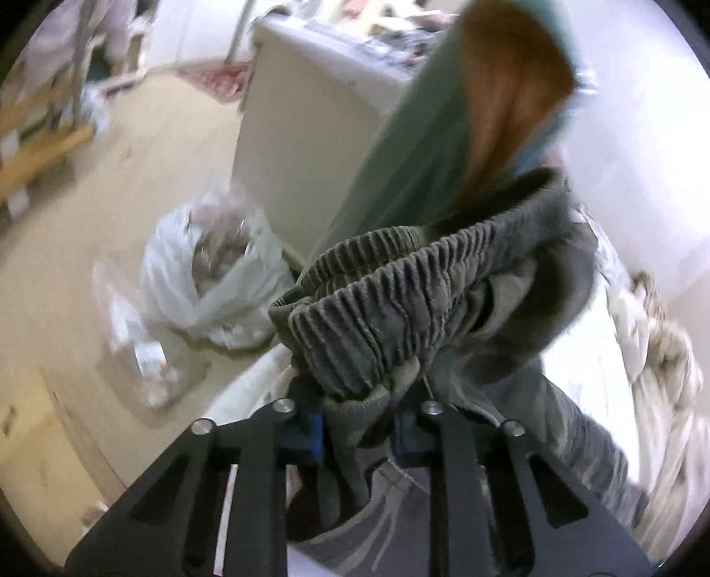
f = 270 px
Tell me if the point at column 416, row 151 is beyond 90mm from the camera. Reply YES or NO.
YES

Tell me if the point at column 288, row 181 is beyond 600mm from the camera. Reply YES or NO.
NO

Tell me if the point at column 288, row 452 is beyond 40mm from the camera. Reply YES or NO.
YES

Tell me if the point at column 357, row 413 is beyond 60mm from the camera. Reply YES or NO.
YES

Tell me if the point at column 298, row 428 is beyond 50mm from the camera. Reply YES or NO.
YES

